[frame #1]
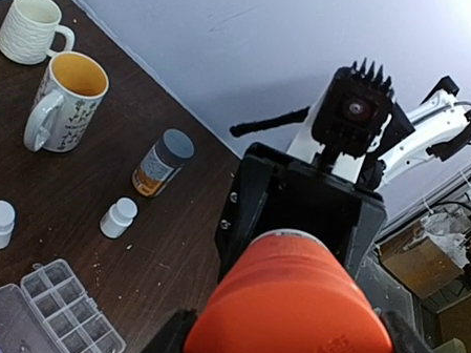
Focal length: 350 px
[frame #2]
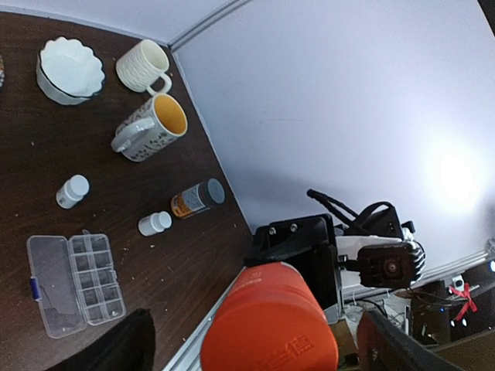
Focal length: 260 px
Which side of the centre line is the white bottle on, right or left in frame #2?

Left

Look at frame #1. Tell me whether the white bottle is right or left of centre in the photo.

Left

